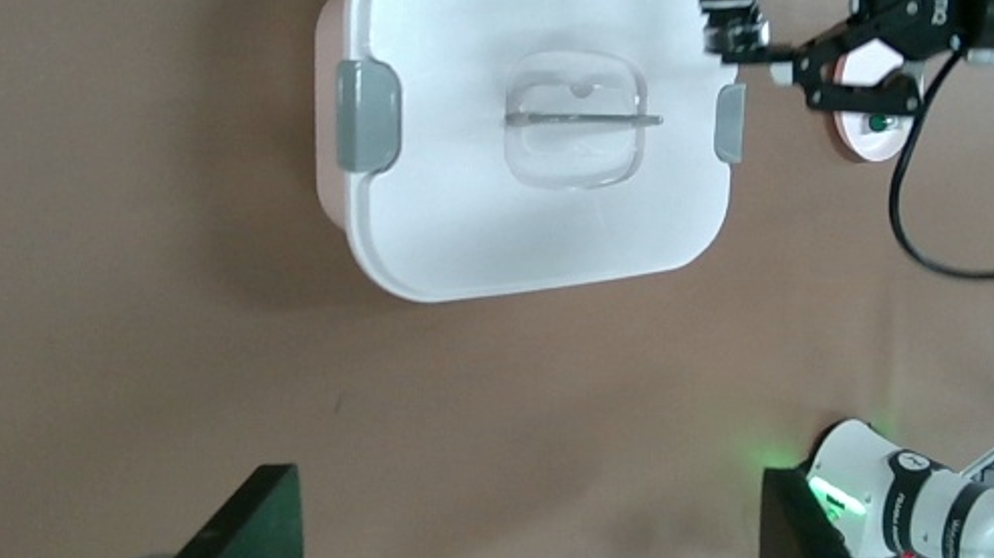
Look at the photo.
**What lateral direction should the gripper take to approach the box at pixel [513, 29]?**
left

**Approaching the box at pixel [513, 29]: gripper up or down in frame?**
up

